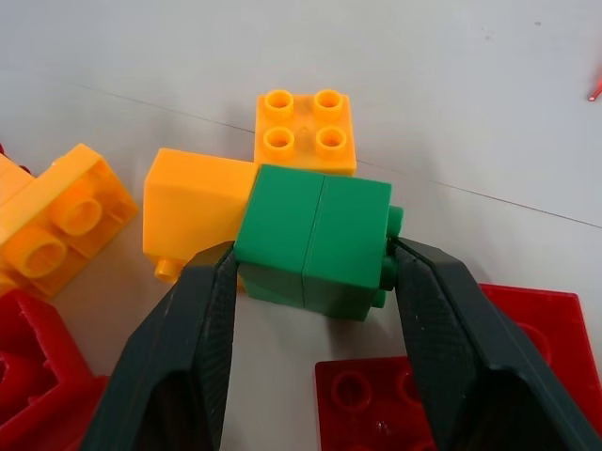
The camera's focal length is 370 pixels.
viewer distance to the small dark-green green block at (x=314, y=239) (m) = 0.093
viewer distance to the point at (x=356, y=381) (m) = 0.086
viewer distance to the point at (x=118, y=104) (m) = 0.156
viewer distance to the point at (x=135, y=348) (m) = 0.061
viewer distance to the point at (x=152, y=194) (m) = 0.101
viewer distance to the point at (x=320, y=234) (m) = 0.094
